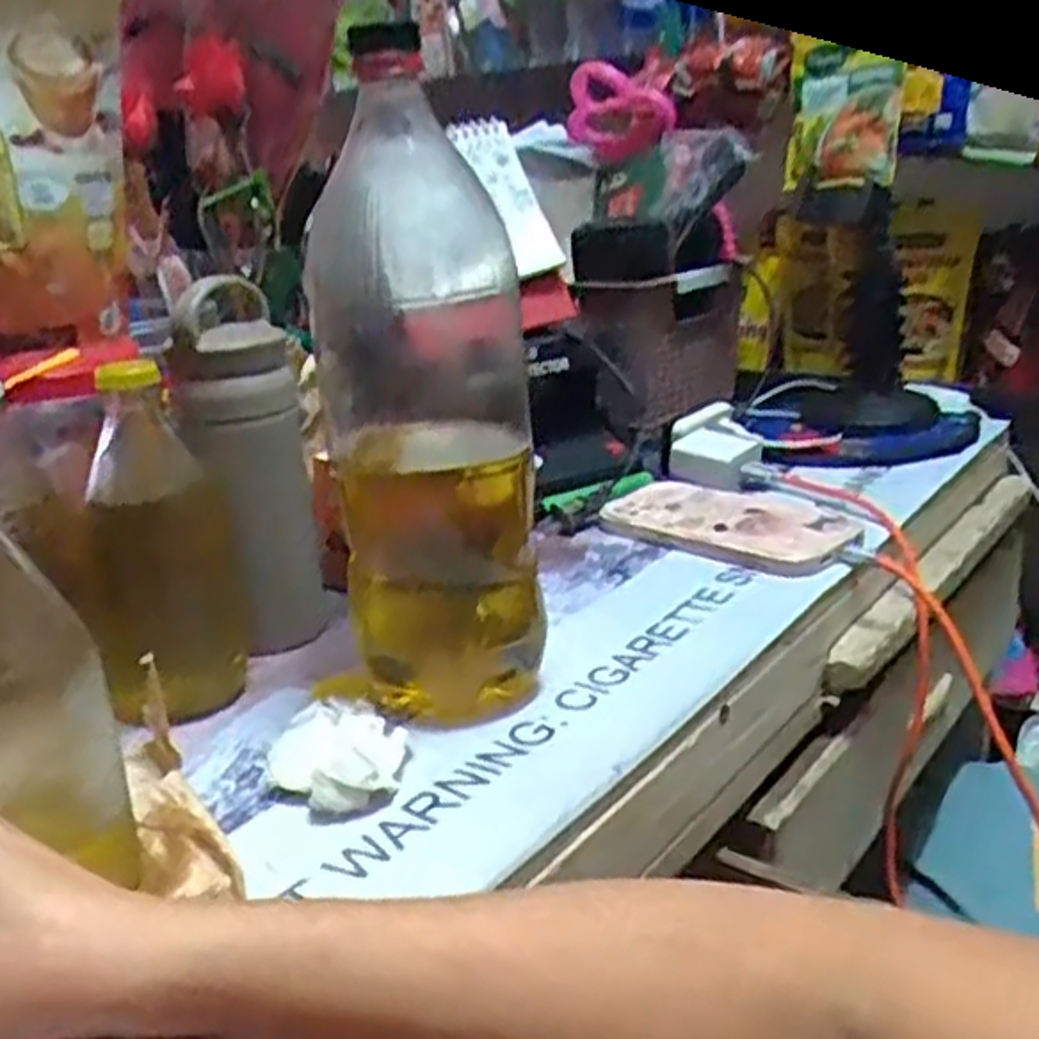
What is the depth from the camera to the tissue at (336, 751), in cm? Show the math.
Opposite edges: (266, 757), (408, 757)
Actual span across the view ≈ 6.3 cm
Apparent span = 408 − 266 = 142 px
Focal length ≈ 1080 px
Depth = focal length × actual span ÷ apparent span = 1080 × 6.3 ÷ 142 = 47.9 cm
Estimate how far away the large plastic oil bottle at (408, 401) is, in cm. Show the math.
Opposite edges: (404, 78), (437, 724)
Actual span across the view ≈ 30.1 cm
Apparent span = √((437 − 404)² + (724 − 78)²) = 647 px
Depth = focal length × actual span ÷ apparent span = 1080 × 30.1 ÷ 647 = 50.2 cm
